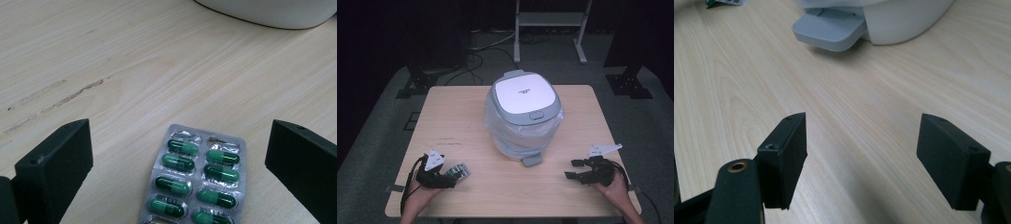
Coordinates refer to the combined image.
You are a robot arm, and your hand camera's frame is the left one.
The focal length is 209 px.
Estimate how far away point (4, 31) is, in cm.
26.1
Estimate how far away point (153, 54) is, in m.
0.215
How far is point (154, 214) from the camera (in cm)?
13.0
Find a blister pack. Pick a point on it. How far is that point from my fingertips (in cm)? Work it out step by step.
Where the fingertips would meet: at (179, 127), depth: about 11.2 cm
Blister pack: at (195, 179), depth: about 13.4 cm
Forward = object depth - fingertip depth = 13.4 - 11.2 = 2.2 cm
Right of the fingertips: about 1.2 cm
Down from the fingertips: about 3.5 cm
Distance = sqrt(forward^2 + right^2 + down^2) = sqrt(2.2^2 + 1.2^2 + 3.5^2) = 4.3 cm
